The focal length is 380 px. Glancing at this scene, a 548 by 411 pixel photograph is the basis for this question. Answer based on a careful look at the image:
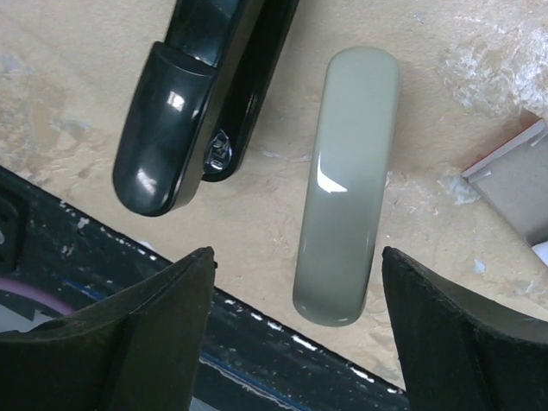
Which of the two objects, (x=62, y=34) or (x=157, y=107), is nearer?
(x=157, y=107)

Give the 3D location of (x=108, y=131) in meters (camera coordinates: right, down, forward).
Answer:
(-0.095, -0.042, 0.222)

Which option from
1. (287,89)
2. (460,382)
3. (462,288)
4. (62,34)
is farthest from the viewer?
(62,34)

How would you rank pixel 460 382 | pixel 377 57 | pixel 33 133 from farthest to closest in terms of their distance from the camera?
pixel 33 133
pixel 377 57
pixel 460 382

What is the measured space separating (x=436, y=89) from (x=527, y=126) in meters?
0.043

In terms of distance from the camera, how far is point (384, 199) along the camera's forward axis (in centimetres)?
19.2

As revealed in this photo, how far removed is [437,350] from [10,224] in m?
0.283

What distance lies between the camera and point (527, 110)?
0.154m

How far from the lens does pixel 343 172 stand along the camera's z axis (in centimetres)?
13.3

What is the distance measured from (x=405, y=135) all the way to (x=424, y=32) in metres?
0.045

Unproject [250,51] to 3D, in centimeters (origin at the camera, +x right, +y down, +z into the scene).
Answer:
(-1.0, -6.8, 16.6)

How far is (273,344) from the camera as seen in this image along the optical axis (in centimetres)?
25.9

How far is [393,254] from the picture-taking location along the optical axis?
0.132m

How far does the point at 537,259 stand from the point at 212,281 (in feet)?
0.534

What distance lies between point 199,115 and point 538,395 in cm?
12.0

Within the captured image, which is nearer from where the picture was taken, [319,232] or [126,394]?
[126,394]

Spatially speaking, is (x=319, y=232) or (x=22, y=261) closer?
(x=319, y=232)

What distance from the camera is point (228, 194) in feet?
0.714

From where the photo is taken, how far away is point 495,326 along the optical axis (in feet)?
0.230

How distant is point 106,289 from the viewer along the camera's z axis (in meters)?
0.281

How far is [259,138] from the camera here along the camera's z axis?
0.644ft

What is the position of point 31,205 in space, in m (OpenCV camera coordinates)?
(-0.164, 0.000, 0.264)

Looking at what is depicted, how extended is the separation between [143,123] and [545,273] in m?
0.203
